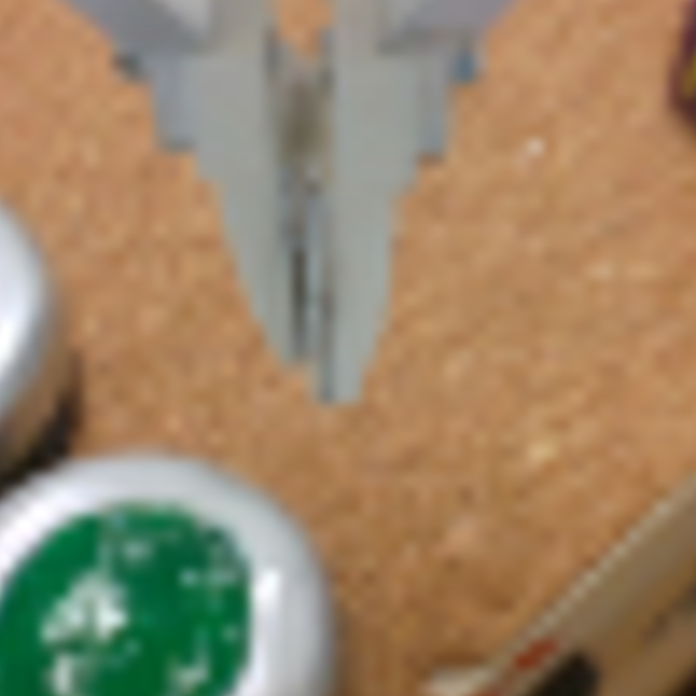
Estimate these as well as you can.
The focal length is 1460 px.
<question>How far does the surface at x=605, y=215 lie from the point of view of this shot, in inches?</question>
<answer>Estimated at 13 inches.</answer>
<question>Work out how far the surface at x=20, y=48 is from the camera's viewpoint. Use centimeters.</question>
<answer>It's 34 centimeters away.</answer>
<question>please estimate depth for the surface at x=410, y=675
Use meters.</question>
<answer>Looks like 0.27 meters.</answer>
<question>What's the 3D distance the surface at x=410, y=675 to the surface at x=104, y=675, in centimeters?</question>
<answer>I'd say 7 centimeters.</answer>
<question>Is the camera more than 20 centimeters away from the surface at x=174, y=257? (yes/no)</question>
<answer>Yes.</answer>
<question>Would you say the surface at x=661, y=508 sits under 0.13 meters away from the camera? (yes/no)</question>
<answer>No.</answer>
